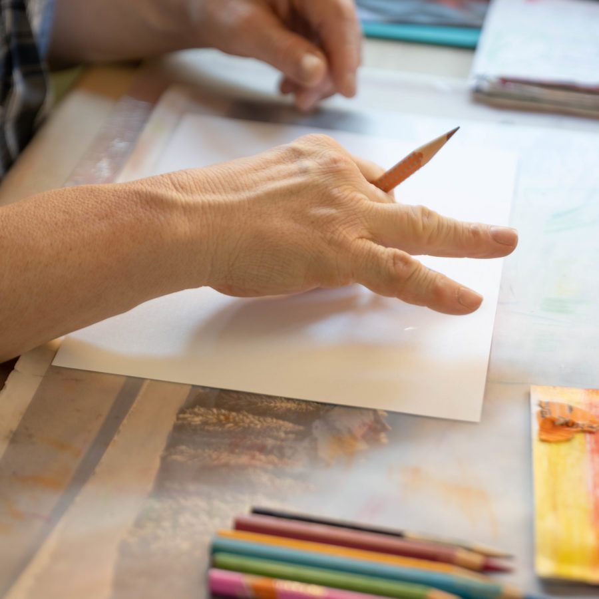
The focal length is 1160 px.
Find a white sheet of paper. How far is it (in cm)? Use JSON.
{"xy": [320, 320], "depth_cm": 71.8}
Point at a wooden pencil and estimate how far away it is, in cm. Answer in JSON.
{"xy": [365, 542], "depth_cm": 57.8}
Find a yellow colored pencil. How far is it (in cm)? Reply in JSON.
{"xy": [351, 554], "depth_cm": 57.3}
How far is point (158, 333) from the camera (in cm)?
71.5
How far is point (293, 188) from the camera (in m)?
0.720
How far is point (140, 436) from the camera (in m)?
0.655
